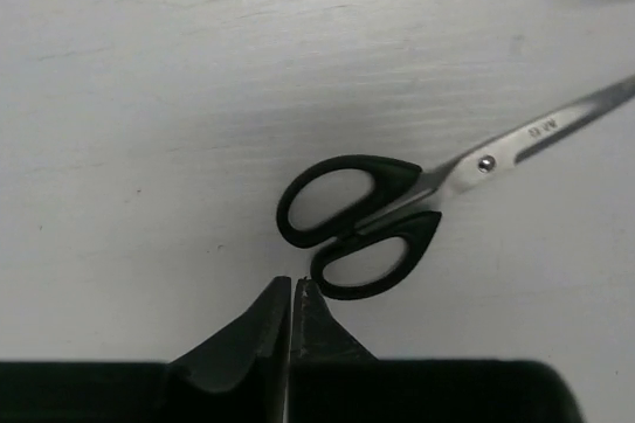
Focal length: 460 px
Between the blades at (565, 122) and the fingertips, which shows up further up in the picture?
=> The blades at (565, 122)
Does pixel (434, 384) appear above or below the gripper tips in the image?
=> Below
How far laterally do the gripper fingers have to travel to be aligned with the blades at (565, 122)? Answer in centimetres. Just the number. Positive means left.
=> -10.5
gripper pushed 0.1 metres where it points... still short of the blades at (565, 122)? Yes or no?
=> No
